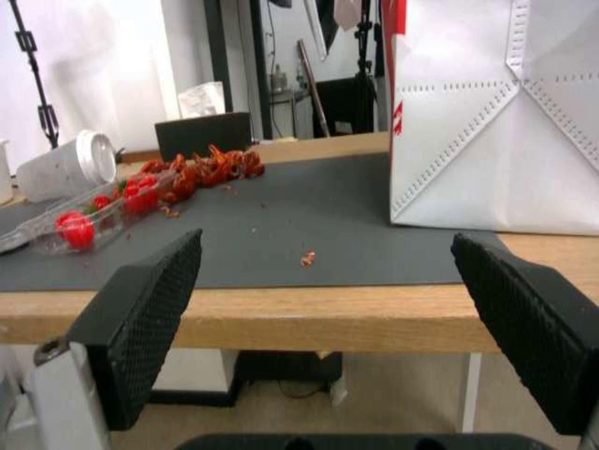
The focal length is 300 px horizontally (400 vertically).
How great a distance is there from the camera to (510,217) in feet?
0.836

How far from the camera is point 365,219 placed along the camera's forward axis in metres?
0.317

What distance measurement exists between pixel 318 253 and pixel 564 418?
0.203 metres

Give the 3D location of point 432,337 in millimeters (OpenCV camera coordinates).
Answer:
(80, 50, 184)

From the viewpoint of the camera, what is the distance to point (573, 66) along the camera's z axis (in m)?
0.219

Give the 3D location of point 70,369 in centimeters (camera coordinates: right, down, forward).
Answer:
(-4.8, 2.2, 6.2)

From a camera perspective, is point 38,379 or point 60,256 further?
point 60,256

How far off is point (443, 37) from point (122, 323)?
0.264 metres

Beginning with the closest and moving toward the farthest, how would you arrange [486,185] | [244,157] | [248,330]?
[248,330] → [486,185] → [244,157]

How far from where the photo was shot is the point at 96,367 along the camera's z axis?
0.223ft

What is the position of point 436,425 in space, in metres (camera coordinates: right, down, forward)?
(0.455, 0.498, 1.012)

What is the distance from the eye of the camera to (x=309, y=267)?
250 millimetres

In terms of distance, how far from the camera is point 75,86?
2.932 feet

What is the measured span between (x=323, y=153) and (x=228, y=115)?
269 mm

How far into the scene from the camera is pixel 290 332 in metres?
0.203

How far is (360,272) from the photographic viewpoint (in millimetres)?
233

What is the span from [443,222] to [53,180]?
64.7 centimetres

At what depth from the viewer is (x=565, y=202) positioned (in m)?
0.239

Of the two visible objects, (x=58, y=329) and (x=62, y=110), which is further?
(x=62, y=110)

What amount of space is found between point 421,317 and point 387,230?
4.49 inches

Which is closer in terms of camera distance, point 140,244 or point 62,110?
point 140,244

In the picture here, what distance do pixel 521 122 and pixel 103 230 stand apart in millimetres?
425

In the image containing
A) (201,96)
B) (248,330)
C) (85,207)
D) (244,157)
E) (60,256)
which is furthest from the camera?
(201,96)
